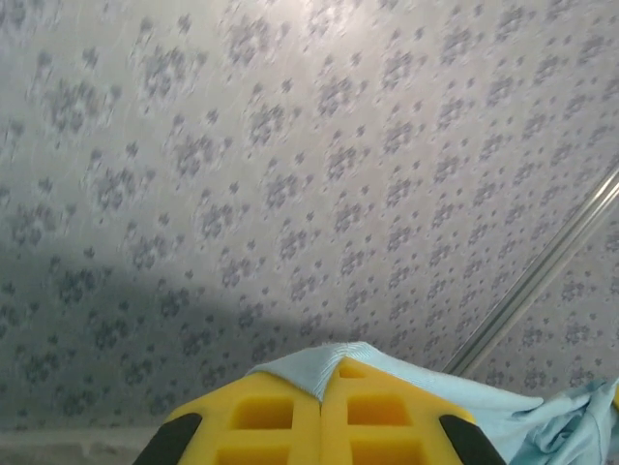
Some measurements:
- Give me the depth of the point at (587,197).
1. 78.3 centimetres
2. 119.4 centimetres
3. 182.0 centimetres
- 1.
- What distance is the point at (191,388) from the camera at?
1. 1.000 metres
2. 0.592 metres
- 2.
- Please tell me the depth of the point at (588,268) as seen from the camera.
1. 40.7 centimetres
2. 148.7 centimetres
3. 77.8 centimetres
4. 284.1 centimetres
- 3.
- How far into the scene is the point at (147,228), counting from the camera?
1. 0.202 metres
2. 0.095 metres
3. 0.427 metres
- 3.
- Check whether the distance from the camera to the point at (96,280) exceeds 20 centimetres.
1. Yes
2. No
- 1.
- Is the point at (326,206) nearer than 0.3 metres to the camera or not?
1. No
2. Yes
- 1.
